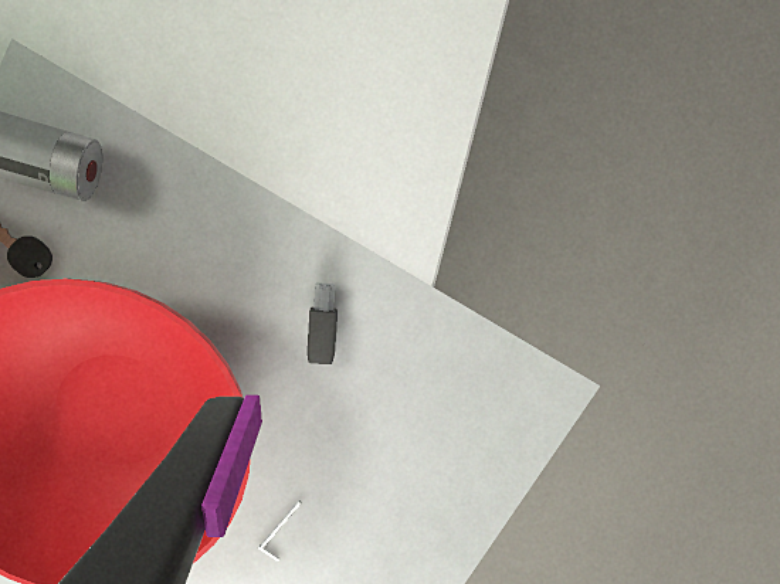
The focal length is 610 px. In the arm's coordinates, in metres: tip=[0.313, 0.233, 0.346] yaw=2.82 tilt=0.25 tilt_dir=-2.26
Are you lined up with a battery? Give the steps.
Battery: pixel (27, 152)
Spot straight below the gripper: (398, 252)
Offset right in the picture ≈ -0.189 m
Offset up in the picture ≈ 0.053 m
Picture right, in the arm's axes = (cos(yaw), sin(yaw)) = (cos(2.82), sin(2.82)) = (-0.949, 0.316)
Picture up, in the arm's axes = (-sin(yaw), cos(yaw)) = (-0.316, -0.949)
Move = offset right × picture right + offset up × picture up = -0.189 × (-0.949, 0.316) + 0.053 × (-0.316, -0.949) = (0.163, -0.110) m
Goal = tip + move = (0.313, 0.233) + (0.163, -0.110) = (0.476, 0.123) m
Length of the move = √(0.163² + (-0.110)²) = 0.197 m
Lined up (within 0.02 m)? 0.197 ≥ 0.02, so no
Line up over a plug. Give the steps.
Plug: pixel (322, 325)
Spot straight below the gripper: (398, 252)
Offset right in the picture ≈ -0.046 m
Offset up in the picture ≈ -0.040 m
Picture right, in the arm's axes = (cos(yaw), sin(yaw)) = (cos(2.82), sin(2.82)) = (-0.949, 0.316)
Picture up, in the arm's axes = (-sin(yaw), cos(yaw)) = (-0.316, -0.949)
Move = offset right × picture right + offset up × picture up = -0.046 × (-0.949, 0.316) + (-0.040) × (-0.316, -0.949) = (0.056, 0.023) m
Goal = tip + move = (0.313, 0.233) + (0.056, 0.023) = (0.369, 0.256) m
Length of the move = √(0.056² + 0.023²) = 0.061 m
Lined up already (within 0.02 m)? 0.061 ≥ 0.02, so no
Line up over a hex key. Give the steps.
Hex key: pixel (277, 528)
Spot straight below the gripper: (398, 252)
Offset right in the picture ≈ -0.077 m
Offset up in the picture ≈ -0.175 m
Picture right, in the arm's axes = (cos(yaw), sin(yaw)) = (cos(2.82), sin(2.82)) = (-0.949, 0.316)
Picture up, in the arm's axes = (-sin(yaw), cos(yaw)) = (-0.316, -0.949)
Move = offset right × picture right + offset up × picture up = -0.077 × (-0.949, 0.316) + (-0.175) × (-0.316, -0.949) = (0.128, 0.142) m
Goal = tip + move = (0.313, 0.233) + (0.128, 0.142) = (0.441, 0.375) m
Length of the move = √(0.128² + 0.142²) = 0.191 m
Lined up already (within 0.02 m)? 0.191 ≥ 0.02, so no
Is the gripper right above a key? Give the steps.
Key: pixel (19, 248)
Spot straight below the gripper: (398, 252)
Offset right in the picture ≈ -0.214 m
Offset up in the picture ≈ 0.003 m
Picture right, in the arm's axes = (cos(yaw), sin(yaw)) = (cos(2.82), sin(2.82)) = (-0.949, 0.316)
Picture up, in the arm's axes = (-sin(yaw), cos(yaw)) = (-0.316, -0.949)
Move = offset right × picture right + offset up × picture up = -0.214 × (-0.949, 0.316) + 0.003 × (-0.316, -0.949) = (0.202, -0.070) m
Goal = tip + move = (0.313, 0.233) + (0.202, -0.070) = (0.515, 0.163) m
Length of the move = √(0.202² + (-0.070)²) = 0.214 m
Lined up (within 0.02 m)? 0.214 ≥ 0.02, so no
